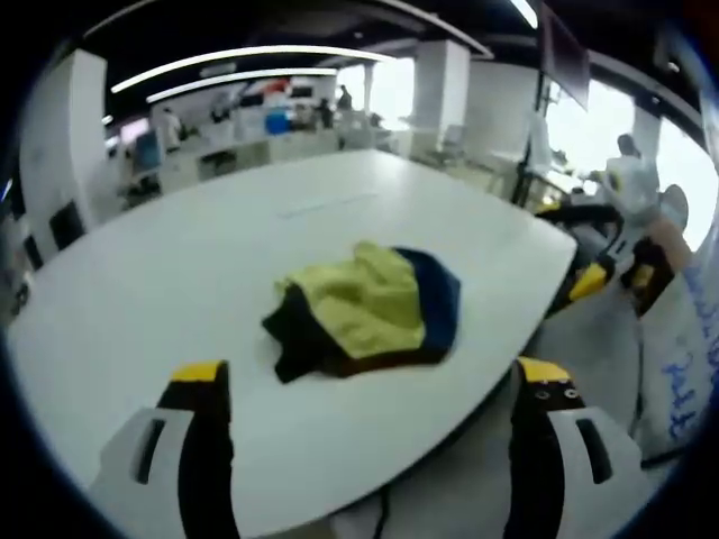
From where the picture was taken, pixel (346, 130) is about 252 cm away.
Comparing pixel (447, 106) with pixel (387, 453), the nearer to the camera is pixel (387, 453).
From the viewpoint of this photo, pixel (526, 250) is 51 cm away.
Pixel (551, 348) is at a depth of 27 cm.
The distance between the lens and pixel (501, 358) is 28 cm.
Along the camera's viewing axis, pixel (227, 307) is 33 cm out.
